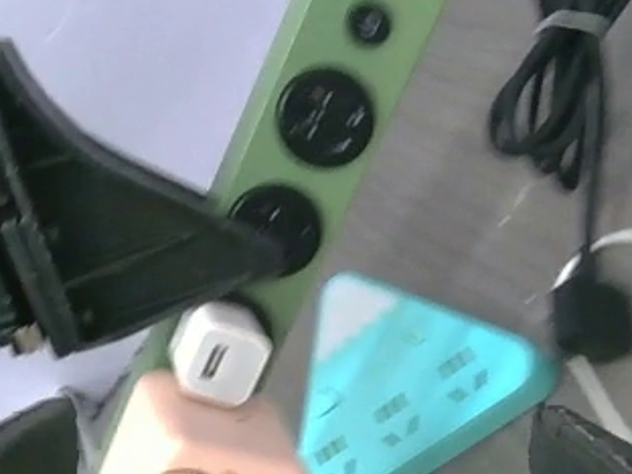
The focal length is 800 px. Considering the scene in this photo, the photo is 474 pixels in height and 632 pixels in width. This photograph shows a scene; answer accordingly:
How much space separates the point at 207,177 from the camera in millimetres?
703

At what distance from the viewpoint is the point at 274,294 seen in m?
0.300

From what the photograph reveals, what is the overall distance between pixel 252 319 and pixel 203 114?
418 mm

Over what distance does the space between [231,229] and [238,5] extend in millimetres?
422

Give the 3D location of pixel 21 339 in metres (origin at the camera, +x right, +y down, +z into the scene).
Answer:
(-0.094, 0.033, 0.250)

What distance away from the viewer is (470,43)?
1.775 ft

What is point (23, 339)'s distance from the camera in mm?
250

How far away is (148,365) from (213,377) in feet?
0.122

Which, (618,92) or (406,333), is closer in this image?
(406,333)

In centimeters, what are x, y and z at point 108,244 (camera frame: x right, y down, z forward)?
(-6.9, 0.3, 26.7)

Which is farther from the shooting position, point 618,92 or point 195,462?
point 618,92

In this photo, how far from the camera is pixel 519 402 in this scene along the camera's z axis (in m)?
0.363

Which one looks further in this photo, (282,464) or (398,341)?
(398,341)

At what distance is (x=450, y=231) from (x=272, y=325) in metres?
0.198

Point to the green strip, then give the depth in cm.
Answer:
[333, 65], 28.4 cm

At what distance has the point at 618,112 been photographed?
42.9 cm

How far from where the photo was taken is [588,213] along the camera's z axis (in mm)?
405

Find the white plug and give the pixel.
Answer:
[221,349]

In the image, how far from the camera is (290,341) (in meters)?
0.526
